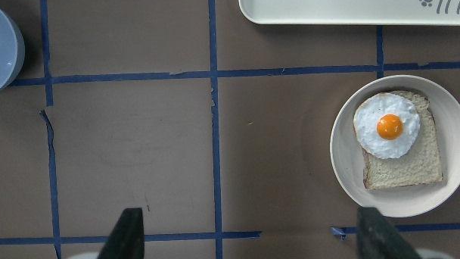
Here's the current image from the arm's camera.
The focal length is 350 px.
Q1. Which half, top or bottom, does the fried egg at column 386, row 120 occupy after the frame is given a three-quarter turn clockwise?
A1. Top

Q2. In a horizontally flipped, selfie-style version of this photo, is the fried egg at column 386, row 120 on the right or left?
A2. Left

